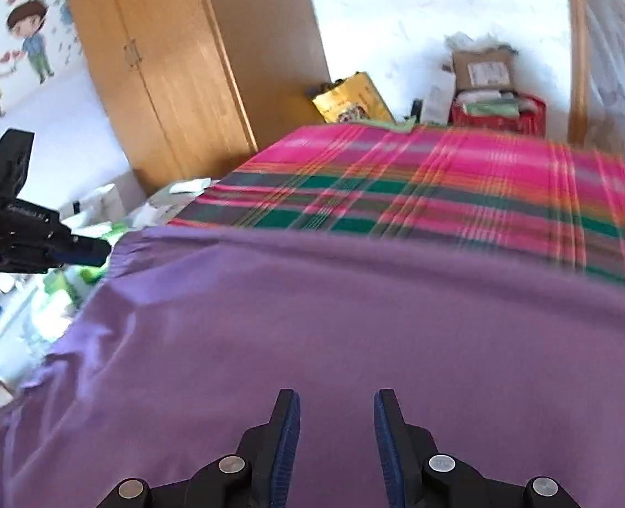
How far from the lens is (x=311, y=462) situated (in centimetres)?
13.2

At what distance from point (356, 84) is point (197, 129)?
601 mm

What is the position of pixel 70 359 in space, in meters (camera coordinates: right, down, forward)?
(-0.214, 0.080, 0.234)

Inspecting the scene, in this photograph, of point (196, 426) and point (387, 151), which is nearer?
point (196, 426)

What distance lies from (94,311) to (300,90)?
1.15m

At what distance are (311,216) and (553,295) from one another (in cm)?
21.0

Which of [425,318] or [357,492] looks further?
[425,318]

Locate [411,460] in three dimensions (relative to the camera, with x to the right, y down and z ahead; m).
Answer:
(0.024, 0.050, 0.070)

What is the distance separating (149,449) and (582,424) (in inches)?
9.03

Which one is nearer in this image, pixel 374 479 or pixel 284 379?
pixel 374 479

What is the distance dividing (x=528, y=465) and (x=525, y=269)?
0.433 ft

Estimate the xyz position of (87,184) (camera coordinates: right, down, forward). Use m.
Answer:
(-1.051, -0.368, 1.331)

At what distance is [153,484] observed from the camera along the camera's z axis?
135mm

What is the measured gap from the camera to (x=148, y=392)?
7.36 inches

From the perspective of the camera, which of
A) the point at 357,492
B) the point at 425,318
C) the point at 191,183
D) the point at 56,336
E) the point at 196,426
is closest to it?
the point at 357,492

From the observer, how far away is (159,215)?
75.7 cm

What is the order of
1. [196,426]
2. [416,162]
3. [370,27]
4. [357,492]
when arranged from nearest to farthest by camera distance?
1. [357,492]
2. [196,426]
3. [416,162]
4. [370,27]

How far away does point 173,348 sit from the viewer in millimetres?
212

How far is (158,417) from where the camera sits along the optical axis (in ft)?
0.56

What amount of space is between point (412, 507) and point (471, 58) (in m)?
1.19

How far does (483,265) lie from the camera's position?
0.21 metres

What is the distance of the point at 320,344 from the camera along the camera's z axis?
18.7 cm

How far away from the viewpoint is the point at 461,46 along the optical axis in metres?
0.90
